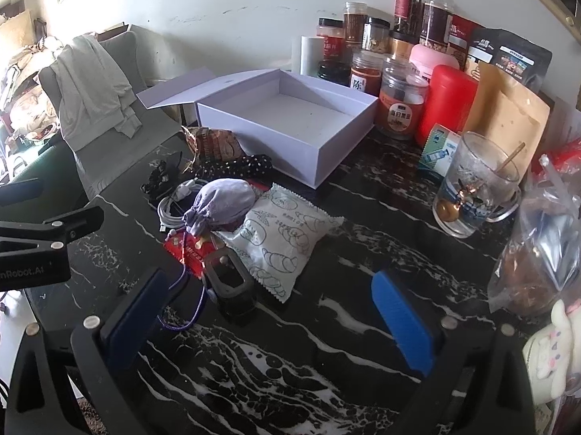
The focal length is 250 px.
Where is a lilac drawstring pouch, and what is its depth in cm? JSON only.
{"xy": [223, 203], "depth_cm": 22.7}
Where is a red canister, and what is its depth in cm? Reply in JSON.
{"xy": [445, 105], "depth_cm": 29.3}
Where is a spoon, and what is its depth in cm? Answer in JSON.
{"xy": [448, 209], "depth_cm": 23.7}
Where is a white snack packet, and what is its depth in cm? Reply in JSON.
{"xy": [283, 237], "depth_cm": 20.5}
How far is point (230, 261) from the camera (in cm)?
18.8
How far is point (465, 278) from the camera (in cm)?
20.2
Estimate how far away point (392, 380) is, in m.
0.143
